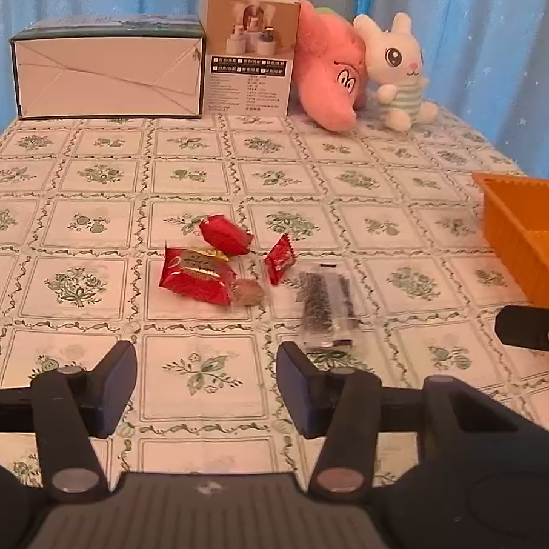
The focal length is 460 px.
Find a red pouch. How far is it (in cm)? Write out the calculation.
Pixel: (224, 234)
Endpoints: (202, 220), (248, 253)
Span in the image = sqrt((248 - 202)**2 + (253 - 220)**2) = 57 px
Physical span ~ 4.9 cm
Depth = focal length * physical span / span in the image = 460 * 4.9 / 57 = 39.5 cm
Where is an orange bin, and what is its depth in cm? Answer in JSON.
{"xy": [516, 197], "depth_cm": 45.8}
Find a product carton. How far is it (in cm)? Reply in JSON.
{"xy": [247, 49], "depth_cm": 61.4}
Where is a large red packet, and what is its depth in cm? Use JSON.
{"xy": [196, 275], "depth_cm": 35.0}
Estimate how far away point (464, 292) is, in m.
0.388
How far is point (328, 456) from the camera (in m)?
0.067
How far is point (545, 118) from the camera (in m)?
0.821
